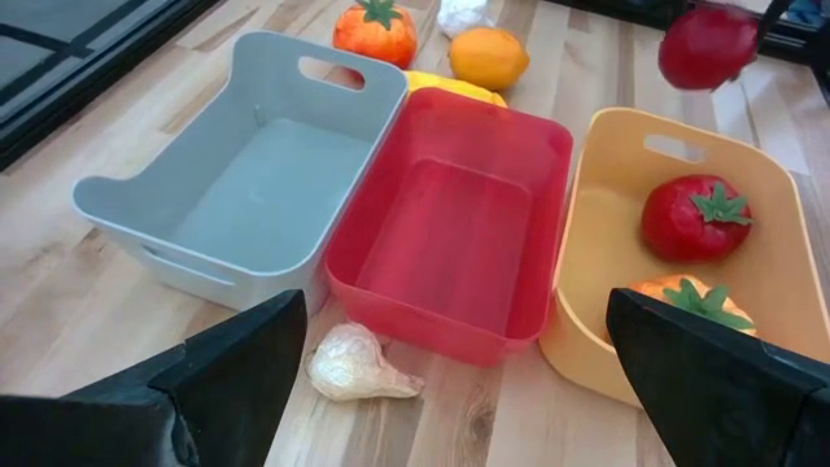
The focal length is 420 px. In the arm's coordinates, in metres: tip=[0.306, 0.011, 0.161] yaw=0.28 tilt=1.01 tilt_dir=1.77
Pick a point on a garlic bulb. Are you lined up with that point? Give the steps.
Garlic bulb: at (353, 374)
Where the gripper would land if lowered straight down: (400, 446)
Offset right in the picture ≈ -0.030 m
Offset up in the picture ≈ 0.028 m
Picture right, in the arm's axes = (cos(yaw), sin(yaw)) = (cos(0.28), sin(0.28)) = (0.961, 0.276)
Picture up, in the arm's axes = (-sin(yaw), cos(yaw)) = (-0.276, 0.961)
Move = offset right * picture right + offset up * picture up = -0.030 * (0.961, 0.276) + 0.028 * (-0.276, 0.961) = (-0.037, 0.019) m
Goal = tip + move = (0.306, 0.011) + (-0.037, 0.019) = (0.269, 0.030) m
Distance to move = sqrt((-0.037)^2 + 0.019^2) = 0.042 m
Lined up (within 0.02 m)? 0.042 >= 0.02, so no
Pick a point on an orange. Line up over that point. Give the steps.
Orange: at (488, 56)
Where the gripper would land if lowered straight down: (400, 446)
Offset right in the picture ≈ 0.068 m
Offset up in the picture ≈ 0.329 m
Picture right, in the arm's axes = (cos(yaw), sin(yaw)) = (cos(0.28), sin(0.28)) = (0.961, 0.276)
Picture up, in the arm's axes = (-sin(yaw), cos(yaw)) = (-0.276, 0.961)
Move = offset right * picture right + offset up * picture up = 0.068 * (0.961, 0.276) + 0.329 * (-0.276, 0.961) = (-0.025, 0.335) m
Goal = tip + move = (0.306, 0.011) + (-0.025, 0.335) = (0.281, 0.346) m
Distance to move = sqrt((-0.025)^2 + 0.335^2) = 0.336 m
Lined up before the move (within 0.02 m)? 0.336 >= 0.02, so no
